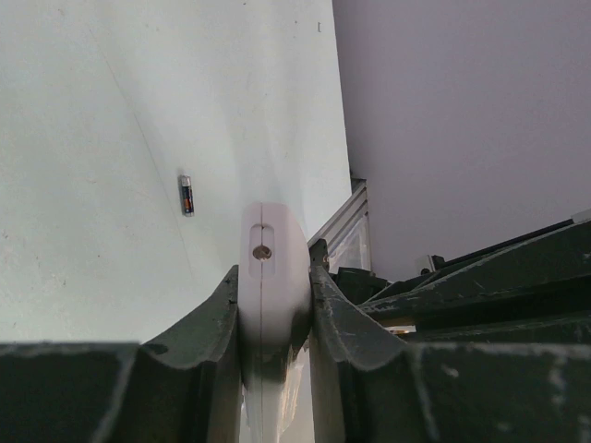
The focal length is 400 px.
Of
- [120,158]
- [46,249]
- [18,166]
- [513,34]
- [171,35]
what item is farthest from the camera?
[513,34]

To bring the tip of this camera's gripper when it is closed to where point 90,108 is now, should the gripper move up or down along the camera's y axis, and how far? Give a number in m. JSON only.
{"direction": "up", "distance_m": 0.111}

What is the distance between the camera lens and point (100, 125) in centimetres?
32.6

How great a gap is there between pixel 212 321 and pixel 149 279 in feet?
1.073

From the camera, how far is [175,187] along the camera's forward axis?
0.406 m

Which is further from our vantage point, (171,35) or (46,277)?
(171,35)

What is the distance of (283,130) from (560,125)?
0.434 metres

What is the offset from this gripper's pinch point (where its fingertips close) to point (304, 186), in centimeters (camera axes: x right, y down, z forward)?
(1.9, -7.4, 48.5)

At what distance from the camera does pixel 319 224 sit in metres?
0.697

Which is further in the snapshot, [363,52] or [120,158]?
[363,52]

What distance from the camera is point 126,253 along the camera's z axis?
0.362m

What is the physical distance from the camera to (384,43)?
68.8 cm

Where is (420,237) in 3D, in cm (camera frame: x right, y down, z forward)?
(26.3, 3.4, 84.2)

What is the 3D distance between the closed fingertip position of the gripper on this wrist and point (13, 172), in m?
0.236

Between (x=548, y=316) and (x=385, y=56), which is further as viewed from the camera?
(x=385, y=56)

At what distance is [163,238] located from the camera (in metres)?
0.399

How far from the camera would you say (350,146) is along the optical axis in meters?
0.815

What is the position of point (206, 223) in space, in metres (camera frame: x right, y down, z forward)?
(-0.102, 0.003, 0.450)

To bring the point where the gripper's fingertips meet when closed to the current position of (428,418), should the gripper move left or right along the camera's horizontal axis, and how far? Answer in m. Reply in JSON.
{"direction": "right", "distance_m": 0.018}

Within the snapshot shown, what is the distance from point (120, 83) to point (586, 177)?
2.262 feet

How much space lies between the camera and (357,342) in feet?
0.252

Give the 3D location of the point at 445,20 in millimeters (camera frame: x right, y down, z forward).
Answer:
(236, -317, 628)

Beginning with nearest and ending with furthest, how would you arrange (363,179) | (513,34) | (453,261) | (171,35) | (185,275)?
(453,261) < (171,35) < (185,275) < (513,34) < (363,179)

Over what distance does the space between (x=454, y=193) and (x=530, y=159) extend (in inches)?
5.42

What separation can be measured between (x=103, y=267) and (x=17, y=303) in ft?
0.238

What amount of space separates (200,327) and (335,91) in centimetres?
66.3

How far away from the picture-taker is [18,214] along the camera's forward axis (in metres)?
0.279
